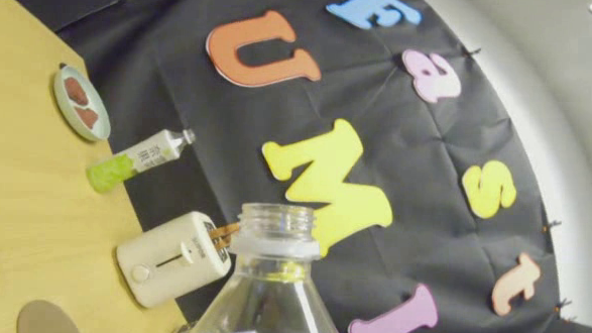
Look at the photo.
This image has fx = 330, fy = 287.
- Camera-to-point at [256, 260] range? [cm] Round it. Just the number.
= 11
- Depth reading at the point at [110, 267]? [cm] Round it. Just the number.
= 45
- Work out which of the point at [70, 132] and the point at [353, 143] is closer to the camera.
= point at [70, 132]
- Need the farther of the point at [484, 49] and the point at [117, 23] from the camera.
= point at [484, 49]
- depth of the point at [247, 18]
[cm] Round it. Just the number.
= 92
